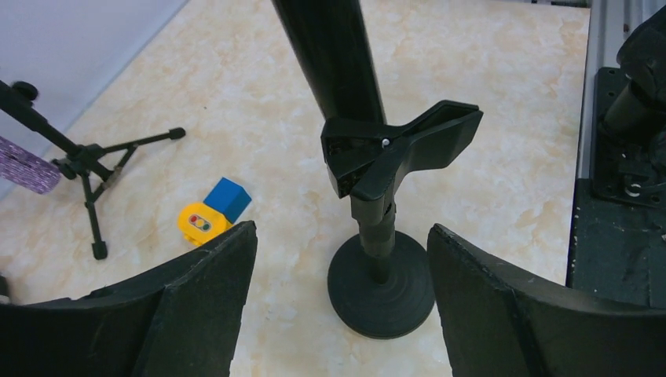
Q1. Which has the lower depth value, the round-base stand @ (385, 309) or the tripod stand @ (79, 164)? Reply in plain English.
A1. The round-base stand.

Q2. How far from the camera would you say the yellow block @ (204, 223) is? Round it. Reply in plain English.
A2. Looks like 15 inches.

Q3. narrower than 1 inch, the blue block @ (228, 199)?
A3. nope

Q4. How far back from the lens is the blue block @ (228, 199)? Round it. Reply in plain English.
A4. About 15 inches.

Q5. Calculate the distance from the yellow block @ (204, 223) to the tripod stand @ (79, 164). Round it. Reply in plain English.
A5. Straight line: 7 inches.

